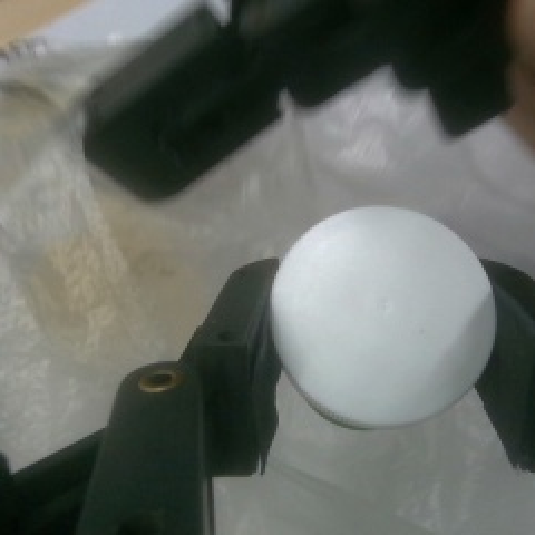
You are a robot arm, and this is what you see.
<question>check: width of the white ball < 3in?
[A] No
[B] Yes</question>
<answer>[B]</answer>
